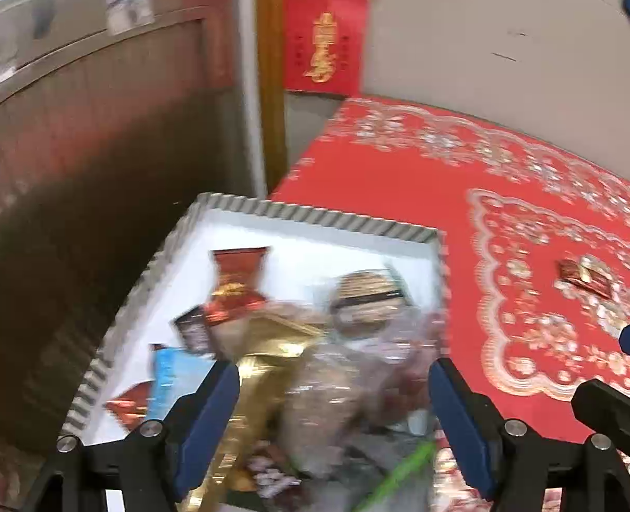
Between point (248,356) and point (181,470), which is nearer the lens?
(a) point (248,356)
(b) point (181,470)
(b) point (181,470)
Depth to point (168,351), please.
(a) 8.6 centimetres
(b) 15.9 centimetres
(b) 15.9 centimetres
So how far is point (325,436) from point (248,356)?
(a) 3.9 centimetres
(b) 14.3 centimetres
(c) 9.3 centimetres
(d) 6.0 centimetres
(d) 6.0 centimetres
